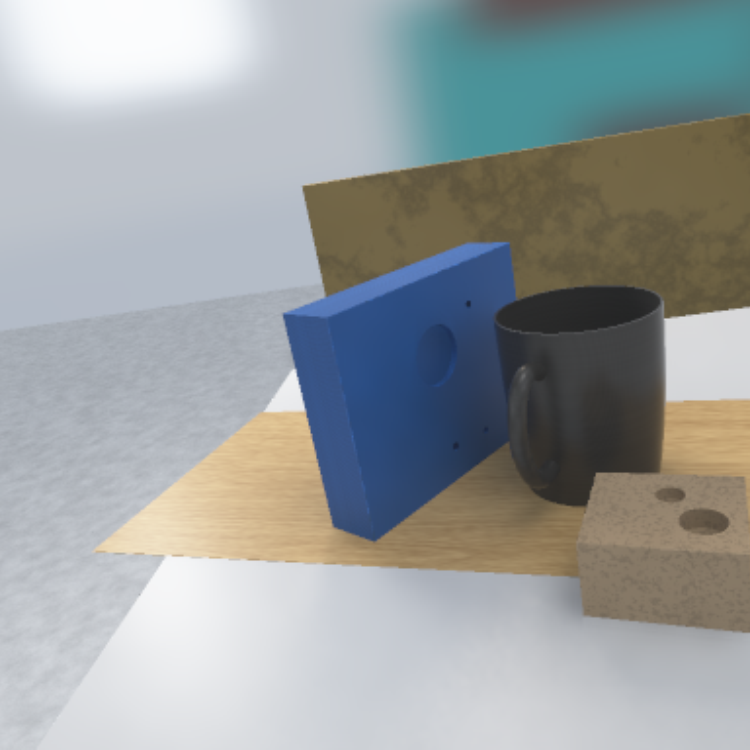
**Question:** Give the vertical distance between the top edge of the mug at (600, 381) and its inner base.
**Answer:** 10.0 cm.

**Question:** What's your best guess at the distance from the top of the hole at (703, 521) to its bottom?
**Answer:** 1.0 cm.

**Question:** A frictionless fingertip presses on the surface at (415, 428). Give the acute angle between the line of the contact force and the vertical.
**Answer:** 90 degrees.

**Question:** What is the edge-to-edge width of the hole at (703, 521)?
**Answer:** 2.0 cm.

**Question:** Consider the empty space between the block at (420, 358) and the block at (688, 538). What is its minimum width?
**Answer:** 10.7 cm.

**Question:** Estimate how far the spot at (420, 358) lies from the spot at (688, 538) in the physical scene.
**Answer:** 18.2 cm.

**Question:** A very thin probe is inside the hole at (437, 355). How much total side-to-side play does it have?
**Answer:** 3.7 cm.

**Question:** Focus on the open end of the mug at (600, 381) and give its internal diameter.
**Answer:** 8.9 cm.

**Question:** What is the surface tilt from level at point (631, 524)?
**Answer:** 0 degrees.

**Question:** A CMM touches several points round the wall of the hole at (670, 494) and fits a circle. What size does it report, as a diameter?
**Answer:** 1.3 cm.

